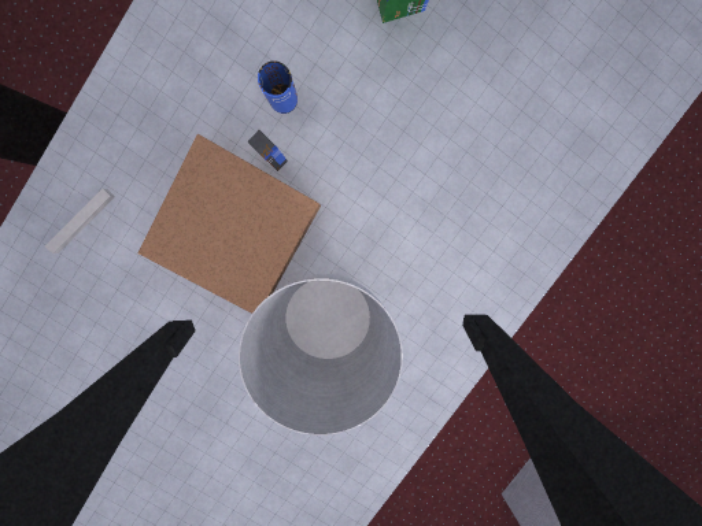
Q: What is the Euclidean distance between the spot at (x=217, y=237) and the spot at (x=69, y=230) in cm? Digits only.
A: 17.7
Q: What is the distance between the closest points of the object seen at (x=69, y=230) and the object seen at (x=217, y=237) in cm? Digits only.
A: 6.5
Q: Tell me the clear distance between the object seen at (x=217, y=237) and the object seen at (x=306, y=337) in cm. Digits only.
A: 1.5
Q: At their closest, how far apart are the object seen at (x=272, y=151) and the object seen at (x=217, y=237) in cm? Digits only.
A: 0.9
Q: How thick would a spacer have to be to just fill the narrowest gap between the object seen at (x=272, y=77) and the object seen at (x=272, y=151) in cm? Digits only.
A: 3.7
